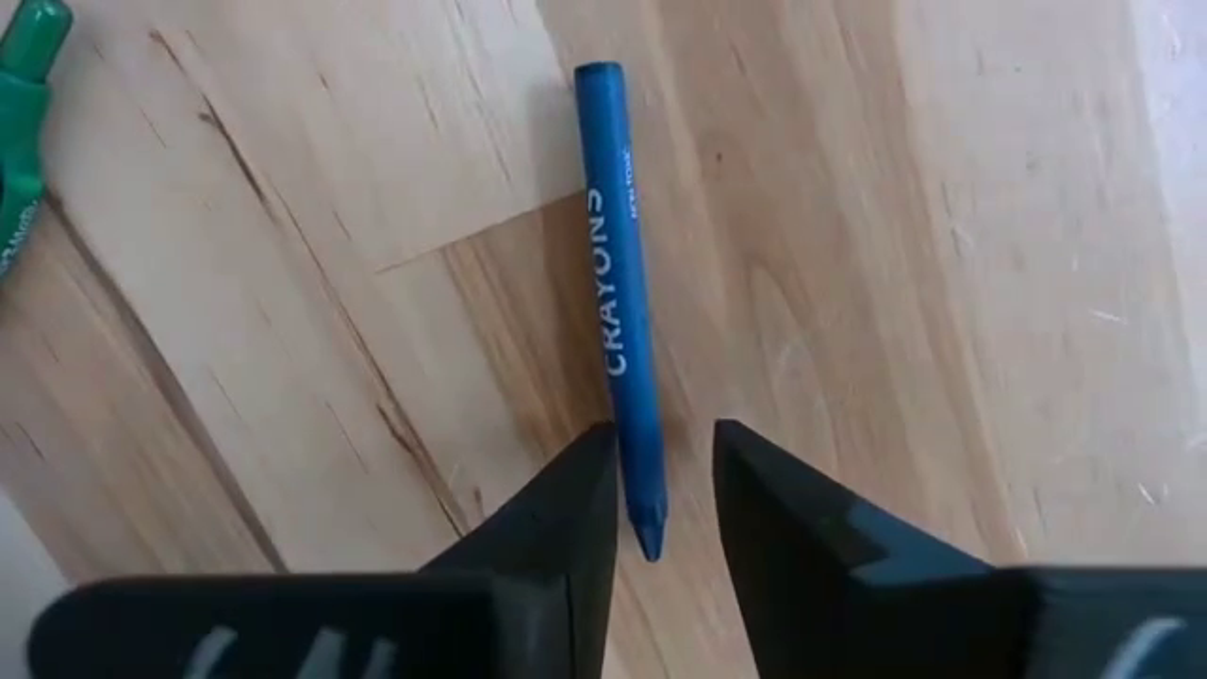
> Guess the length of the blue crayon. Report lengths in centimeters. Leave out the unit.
8
